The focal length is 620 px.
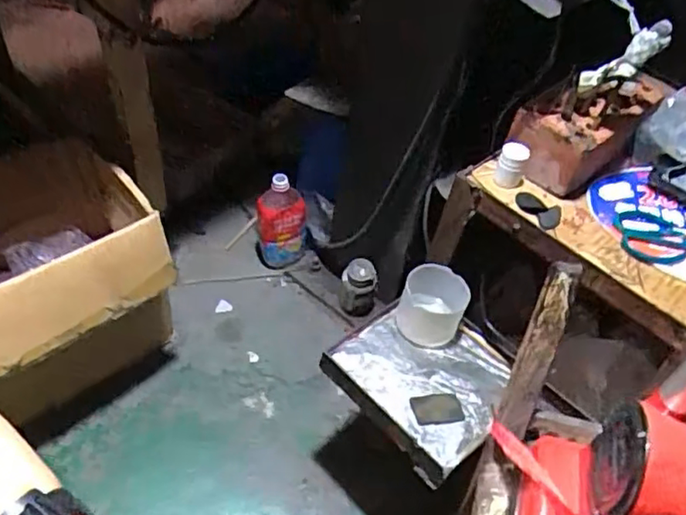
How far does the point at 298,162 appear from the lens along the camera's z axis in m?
1.18

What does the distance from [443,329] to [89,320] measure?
485 millimetres

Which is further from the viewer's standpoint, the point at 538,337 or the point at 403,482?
the point at 403,482

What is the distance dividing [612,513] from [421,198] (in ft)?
1.72

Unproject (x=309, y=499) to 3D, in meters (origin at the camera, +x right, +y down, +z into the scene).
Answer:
(-0.052, 0.377, 0.959)

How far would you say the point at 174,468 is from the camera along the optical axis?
97.8cm

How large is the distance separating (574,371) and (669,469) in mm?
400

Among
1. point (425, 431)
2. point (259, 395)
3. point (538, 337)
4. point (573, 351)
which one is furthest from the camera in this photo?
point (259, 395)

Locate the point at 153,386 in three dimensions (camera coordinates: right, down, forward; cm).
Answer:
(-32.2, 21.8, 104.7)

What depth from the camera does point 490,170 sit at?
791 mm

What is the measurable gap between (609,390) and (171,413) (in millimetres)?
692

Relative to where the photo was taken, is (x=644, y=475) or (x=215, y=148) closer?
(x=644, y=475)

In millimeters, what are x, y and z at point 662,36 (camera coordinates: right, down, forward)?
(372, -257, 718)

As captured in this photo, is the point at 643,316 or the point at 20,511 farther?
the point at 643,316

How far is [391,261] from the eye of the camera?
1073 mm

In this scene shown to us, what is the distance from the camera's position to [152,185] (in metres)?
1.16

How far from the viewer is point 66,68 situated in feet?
5.84

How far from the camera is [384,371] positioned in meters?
0.82

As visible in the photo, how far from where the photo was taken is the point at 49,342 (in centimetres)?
80.5

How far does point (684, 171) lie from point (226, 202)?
880 millimetres

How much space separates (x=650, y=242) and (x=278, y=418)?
2.089 feet

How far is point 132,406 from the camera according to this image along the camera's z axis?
102.2cm

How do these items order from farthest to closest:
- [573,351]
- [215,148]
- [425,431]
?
[215,148], [573,351], [425,431]
